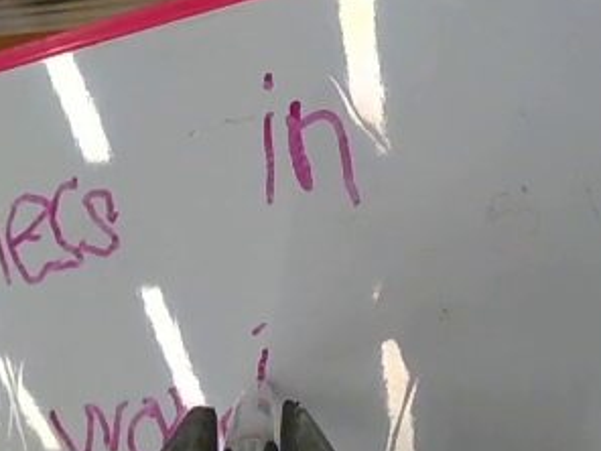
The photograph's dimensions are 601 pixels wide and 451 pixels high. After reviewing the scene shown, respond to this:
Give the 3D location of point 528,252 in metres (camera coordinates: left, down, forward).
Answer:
(-0.054, 0.007, 0.189)

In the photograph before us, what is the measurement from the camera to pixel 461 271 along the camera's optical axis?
0.195 meters

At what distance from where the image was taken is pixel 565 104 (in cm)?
18.4

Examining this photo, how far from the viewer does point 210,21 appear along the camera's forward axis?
21.4 cm

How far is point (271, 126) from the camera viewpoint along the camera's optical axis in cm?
21.0

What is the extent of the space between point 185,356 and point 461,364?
0.256ft

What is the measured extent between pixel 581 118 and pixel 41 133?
5.83 inches

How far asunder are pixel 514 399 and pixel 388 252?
0.047 metres

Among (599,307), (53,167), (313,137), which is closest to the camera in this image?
(599,307)

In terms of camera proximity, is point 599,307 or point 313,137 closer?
point 599,307

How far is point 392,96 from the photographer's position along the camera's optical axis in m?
0.198

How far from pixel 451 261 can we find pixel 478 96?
1.54 inches

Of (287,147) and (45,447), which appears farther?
(45,447)

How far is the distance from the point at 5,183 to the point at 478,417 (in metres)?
0.154

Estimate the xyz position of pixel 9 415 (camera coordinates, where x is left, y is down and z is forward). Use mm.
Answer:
(94, 61, 249)

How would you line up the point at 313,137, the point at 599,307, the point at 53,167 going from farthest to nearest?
the point at 53,167 > the point at 313,137 > the point at 599,307

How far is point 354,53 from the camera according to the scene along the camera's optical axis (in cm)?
20.1

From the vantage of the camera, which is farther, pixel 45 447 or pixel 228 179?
pixel 45 447

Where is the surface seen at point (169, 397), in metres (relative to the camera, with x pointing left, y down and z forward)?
(0.038, 0.050, 0.227)

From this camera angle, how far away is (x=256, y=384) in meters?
0.215

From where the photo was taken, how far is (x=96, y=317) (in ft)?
0.767

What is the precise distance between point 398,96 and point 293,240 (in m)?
0.045

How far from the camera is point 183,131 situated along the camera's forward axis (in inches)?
8.61
